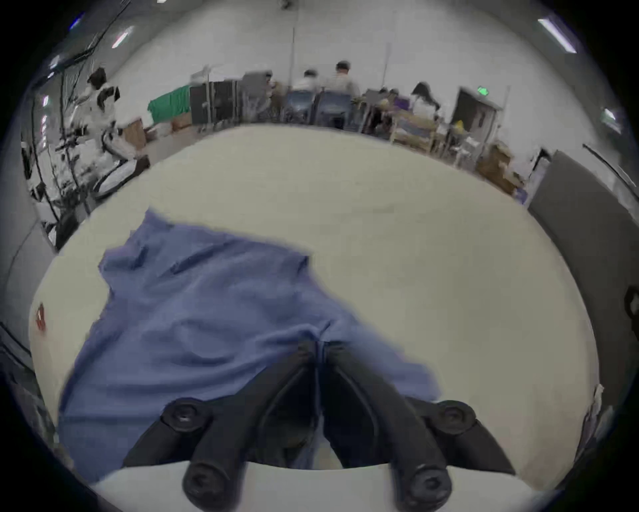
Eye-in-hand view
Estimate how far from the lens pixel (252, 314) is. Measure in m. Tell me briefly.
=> The scene depth at pixel (252, 314) is 0.148 m.
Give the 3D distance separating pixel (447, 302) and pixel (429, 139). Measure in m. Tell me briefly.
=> Pixel (447, 302) and pixel (429, 139) sit about 2.699 m from each other.
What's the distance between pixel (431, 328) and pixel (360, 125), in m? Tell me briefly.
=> The distance from pixel (431, 328) to pixel (360, 125) is 3.372 m.
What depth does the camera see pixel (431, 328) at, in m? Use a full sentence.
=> Relative to the camera, pixel (431, 328) sits at a depth of 0.193 m.
